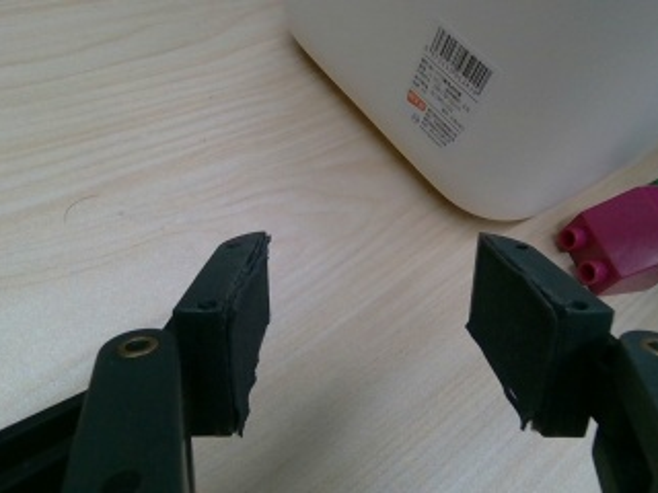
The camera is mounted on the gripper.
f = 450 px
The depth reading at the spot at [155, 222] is 16 cm.
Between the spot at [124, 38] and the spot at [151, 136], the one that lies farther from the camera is the spot at [124, 38].
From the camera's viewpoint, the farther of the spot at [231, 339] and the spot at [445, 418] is the spot at [445, 418].
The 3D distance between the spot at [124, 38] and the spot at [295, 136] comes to 10 cm.
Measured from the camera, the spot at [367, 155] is 20 cm away.
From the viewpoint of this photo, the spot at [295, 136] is 19 cm away.
